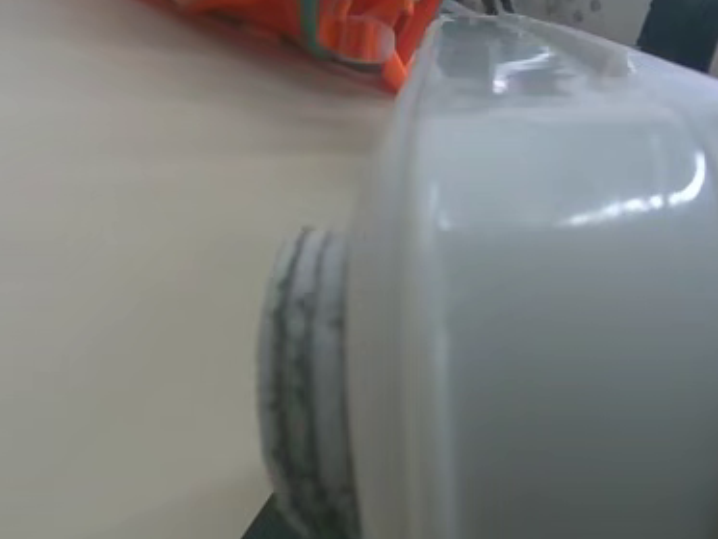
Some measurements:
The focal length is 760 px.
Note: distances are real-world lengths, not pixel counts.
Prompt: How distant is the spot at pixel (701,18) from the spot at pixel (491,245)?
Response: 35.4 cm

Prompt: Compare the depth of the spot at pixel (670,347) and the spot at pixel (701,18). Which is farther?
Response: the spot at pixel (701,18)

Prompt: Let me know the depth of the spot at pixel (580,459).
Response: 5.2 cm

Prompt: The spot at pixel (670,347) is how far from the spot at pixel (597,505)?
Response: 1.3 cm

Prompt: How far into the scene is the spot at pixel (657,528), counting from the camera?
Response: 5.2 cm

